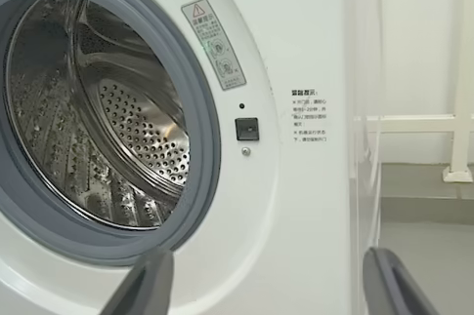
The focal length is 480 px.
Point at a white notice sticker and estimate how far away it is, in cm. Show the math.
Pixel: (198, 12)
Edges: (193, 1), (236, 85)
Apparent span = √((236 - 193)² + (85 - 1)²) = 94 px
Actual span ≈ 7.8 cm
Depth = focal length × actual span / apparent span = 480 × 7.8 / 94 = 39.8 cm
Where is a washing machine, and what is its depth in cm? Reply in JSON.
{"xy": [72, 98], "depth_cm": 85.1}
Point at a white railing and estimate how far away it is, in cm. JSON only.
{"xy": [463, 122], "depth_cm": 120.7}
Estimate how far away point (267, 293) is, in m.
0.492
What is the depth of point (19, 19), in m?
0.540
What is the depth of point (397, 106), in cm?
128.3
